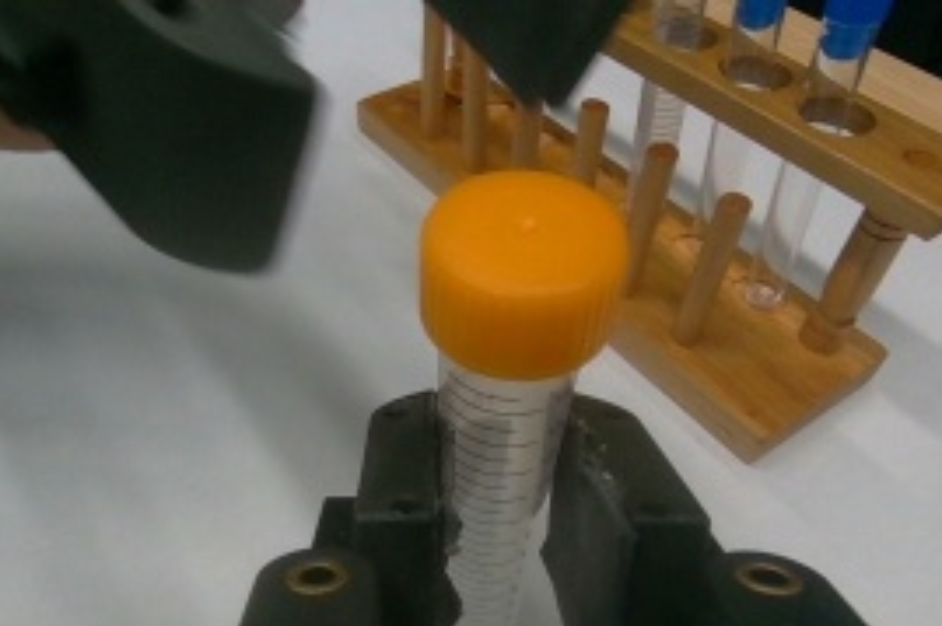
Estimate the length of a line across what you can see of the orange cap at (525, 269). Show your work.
Actual size ~ 1.8 cm
Endpoints: (525, 173), (525, 379)
Size in pixels = 379 - 173 = 206 px
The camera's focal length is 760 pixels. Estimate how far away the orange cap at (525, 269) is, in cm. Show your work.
Depth = focal length * actual size / size in pixels = 760 * 1.8 / 206 = 6.6 cm
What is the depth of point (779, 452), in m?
0.251
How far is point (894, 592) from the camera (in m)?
0.220
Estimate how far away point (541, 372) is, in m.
0.069
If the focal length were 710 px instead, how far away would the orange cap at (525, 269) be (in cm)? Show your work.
Depth = focal length * actual size / size in pixels = 710 * 1.8 / 206 = 6.2 cm
